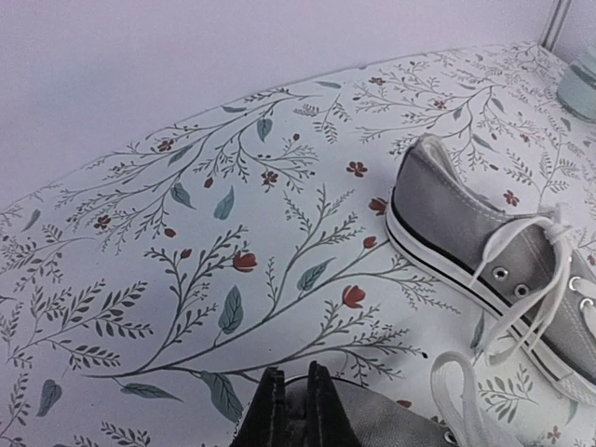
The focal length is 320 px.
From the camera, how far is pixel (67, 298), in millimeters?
189 mm
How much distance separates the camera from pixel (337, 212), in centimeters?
22.8 cm
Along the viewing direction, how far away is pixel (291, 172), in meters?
0.251 m
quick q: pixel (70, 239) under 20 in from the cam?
yep
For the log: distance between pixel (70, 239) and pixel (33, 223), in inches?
2.4 in
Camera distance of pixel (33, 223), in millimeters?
228 mm
